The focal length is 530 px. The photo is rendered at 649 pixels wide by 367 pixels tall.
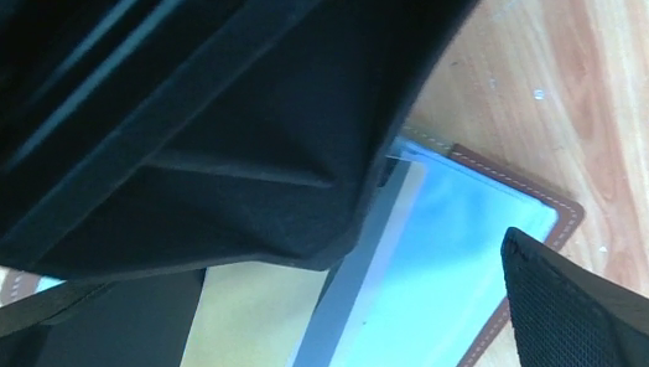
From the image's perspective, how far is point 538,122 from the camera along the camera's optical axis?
0.544 ft

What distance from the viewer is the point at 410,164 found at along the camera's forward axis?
15.3cm

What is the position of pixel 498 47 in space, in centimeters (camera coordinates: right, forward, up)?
(5.2, 15.5, 4.1)

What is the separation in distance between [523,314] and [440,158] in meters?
0.051

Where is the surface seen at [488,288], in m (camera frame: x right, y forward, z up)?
(0.055, 0.174, -0.035)

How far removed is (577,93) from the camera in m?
0.163

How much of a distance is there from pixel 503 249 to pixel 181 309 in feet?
0.280

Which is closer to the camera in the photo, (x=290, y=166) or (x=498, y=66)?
(x=290, y=166)

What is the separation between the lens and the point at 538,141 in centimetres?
16.9

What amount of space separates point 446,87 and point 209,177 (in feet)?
0.306

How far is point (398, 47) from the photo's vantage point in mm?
76

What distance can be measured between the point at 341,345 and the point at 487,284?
52 millimetres

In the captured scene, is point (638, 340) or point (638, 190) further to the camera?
point (638, 190)

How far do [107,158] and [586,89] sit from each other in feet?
0.501

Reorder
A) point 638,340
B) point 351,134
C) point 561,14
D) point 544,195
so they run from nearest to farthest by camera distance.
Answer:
point 638,340 → point 351,134 → point 561,14 → point 544,195

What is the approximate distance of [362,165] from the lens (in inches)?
3.89

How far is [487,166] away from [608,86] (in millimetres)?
47

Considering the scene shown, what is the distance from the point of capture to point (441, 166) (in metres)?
0.155

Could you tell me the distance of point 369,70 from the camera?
0.265ft

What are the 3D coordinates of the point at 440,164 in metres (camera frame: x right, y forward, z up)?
(0.034, 0.154, 0.006)

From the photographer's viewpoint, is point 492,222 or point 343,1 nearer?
point 343,1

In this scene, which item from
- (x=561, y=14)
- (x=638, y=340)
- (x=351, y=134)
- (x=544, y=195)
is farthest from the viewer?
(x=544, y=195)

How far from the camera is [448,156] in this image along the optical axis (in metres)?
0.167
